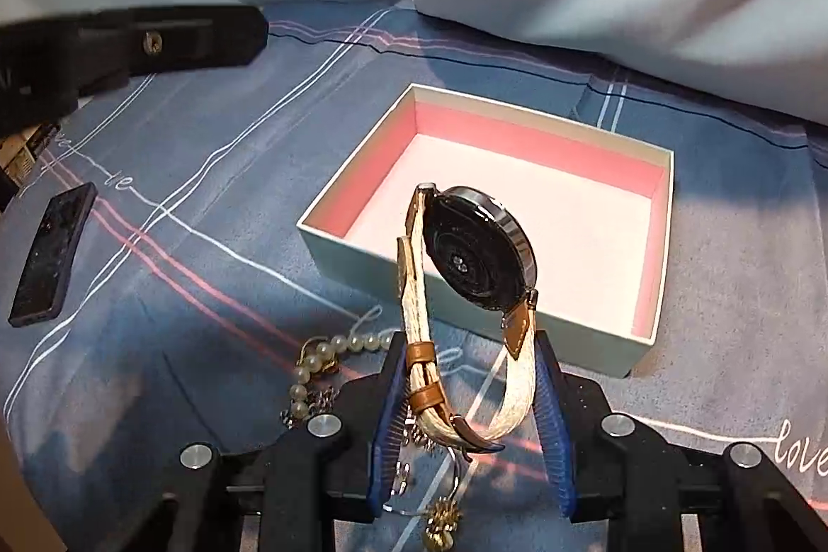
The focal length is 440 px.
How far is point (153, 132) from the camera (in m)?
0.397
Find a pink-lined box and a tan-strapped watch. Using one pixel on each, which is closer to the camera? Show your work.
Pink-lined box: pixel (588, 193), depth: about 31.4 cm
Tan-strapped watch: pixel (474, 241), depth: about 12.4 cm
Comparison: 12.4 < 31.4
Answer: tan-strapped watch
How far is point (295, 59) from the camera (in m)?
0.462
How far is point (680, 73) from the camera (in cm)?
33.7
